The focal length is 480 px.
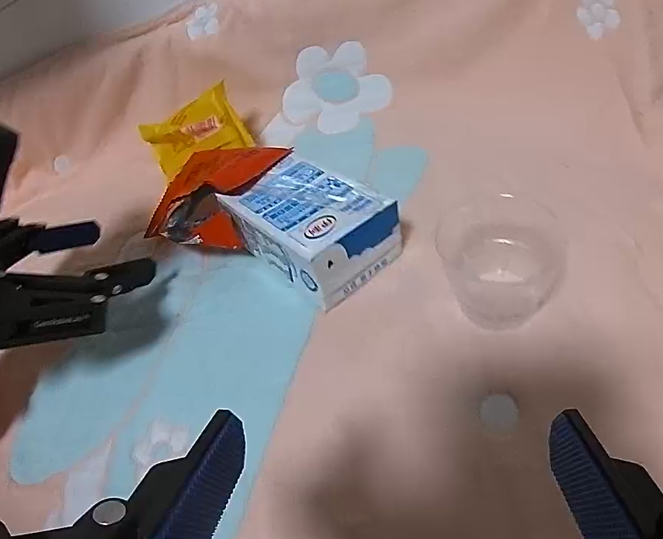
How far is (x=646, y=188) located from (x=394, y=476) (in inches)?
10.29

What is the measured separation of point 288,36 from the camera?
1.316 ft

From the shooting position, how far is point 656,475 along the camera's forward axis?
0.157 m

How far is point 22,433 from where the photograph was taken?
249 mm

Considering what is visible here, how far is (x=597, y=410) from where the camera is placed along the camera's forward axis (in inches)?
7.41

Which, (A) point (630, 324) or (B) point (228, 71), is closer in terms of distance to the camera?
(A) point (630, 324)

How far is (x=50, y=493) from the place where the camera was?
21.7cm

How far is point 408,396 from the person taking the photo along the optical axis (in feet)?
0.723

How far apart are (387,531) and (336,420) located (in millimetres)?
60

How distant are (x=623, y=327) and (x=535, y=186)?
12.9 cm

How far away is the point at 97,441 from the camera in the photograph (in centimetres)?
23.7

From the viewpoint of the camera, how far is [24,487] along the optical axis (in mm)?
220

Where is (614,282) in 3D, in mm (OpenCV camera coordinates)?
(159, 6, 234)

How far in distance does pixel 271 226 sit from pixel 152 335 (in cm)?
10.6

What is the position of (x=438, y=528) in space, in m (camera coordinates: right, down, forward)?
(0.042, 0.107, 0.172)

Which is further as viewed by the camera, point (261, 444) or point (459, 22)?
point (459, 22)

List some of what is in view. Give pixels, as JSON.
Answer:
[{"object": "clear cup", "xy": [499, 260]}]

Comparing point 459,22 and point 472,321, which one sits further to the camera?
point 459,22
